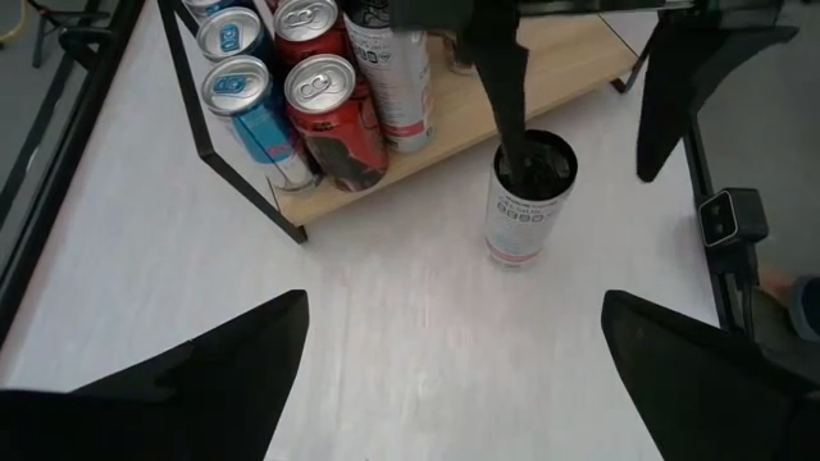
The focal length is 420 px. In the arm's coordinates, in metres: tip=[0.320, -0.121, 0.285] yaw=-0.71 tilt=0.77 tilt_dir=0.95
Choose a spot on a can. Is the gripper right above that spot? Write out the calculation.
Can: pixel (525, 204)
Going straight down, the gripper lands at: (453, 386)
Offset right in the image: about 0.052 m
Offset up in the image: about 0.102 m
Image right, in the arm's axes = (cos(yaw), sin(yaw)) = (cos(-0.71), sin(-0.71)) = (0.758, -0.652)
Image up, in the arm's axes = (-sin(yaw), cos(yaw)) = (0.652, 0.758)
Move = offset right * image right + offset up * image up = 0.052 * (0.758, -0.652) + 0.102 * (0.652, 0.758) = (0.106, 0.043) m
Goal = tip + move = (0.320, -0.121) + (0.106, 0.043) = (0.426, -0.078) m
Length of the move = sqrt(0.106^2 + 0.043^2) = 0.114 m
Lined up (within 0.02 m)? 0.114 >= 0.02, so no
